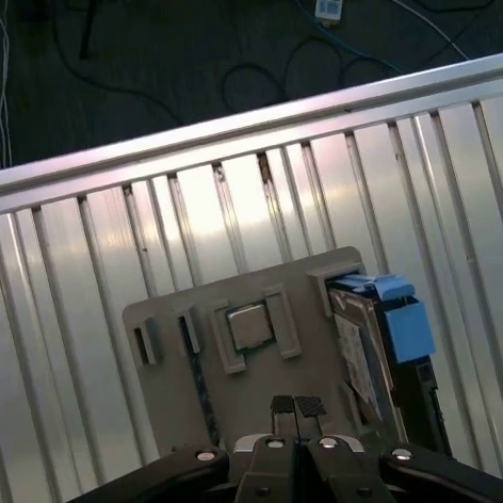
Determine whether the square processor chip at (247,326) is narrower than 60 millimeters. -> Yes.
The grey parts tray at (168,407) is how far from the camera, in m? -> Around 0.352 meters.
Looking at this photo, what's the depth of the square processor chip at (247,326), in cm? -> Roughly 34.7 centimeters.
